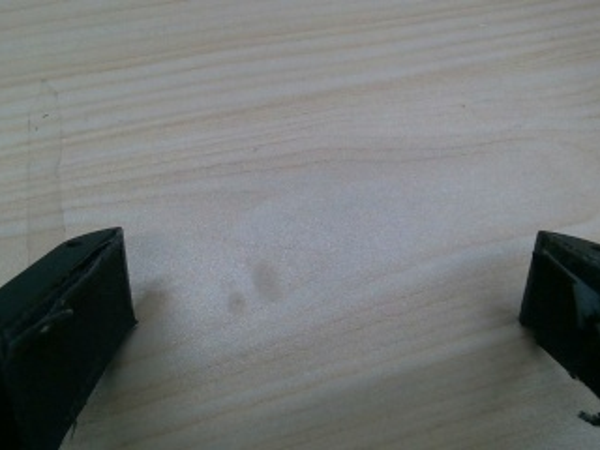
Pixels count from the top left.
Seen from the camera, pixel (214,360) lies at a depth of 90 mm.
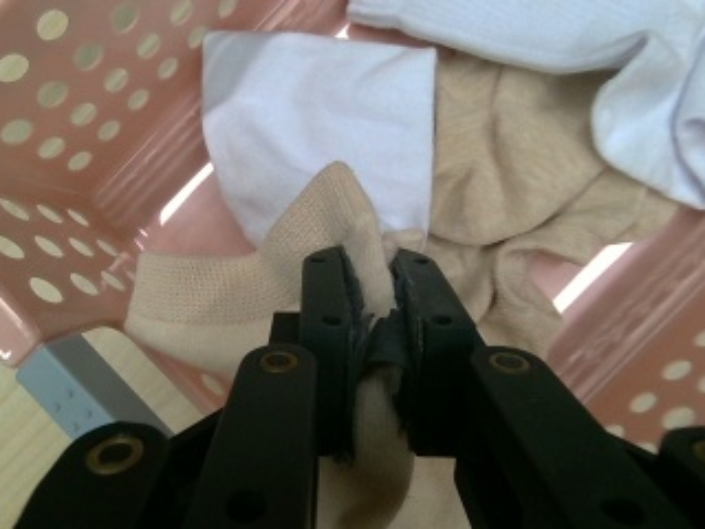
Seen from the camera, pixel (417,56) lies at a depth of 162 mm.
